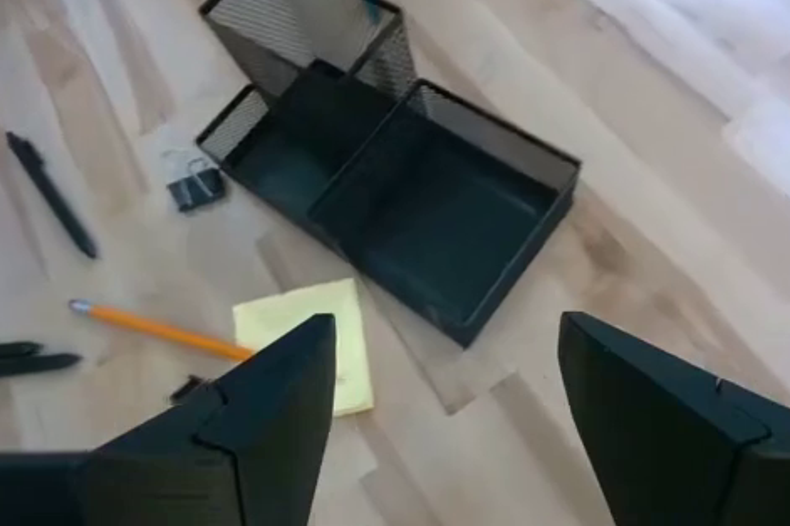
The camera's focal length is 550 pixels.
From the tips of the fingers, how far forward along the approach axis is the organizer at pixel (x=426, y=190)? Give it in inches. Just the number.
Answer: 9.1
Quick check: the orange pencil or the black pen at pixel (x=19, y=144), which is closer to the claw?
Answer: orange pencil
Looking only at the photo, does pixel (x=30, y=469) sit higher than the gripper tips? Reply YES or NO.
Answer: NO
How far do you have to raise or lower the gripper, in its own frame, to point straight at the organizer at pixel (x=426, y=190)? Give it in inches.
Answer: down by 1.1
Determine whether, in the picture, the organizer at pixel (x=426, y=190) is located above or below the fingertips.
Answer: above
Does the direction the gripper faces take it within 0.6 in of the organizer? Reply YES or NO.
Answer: NO
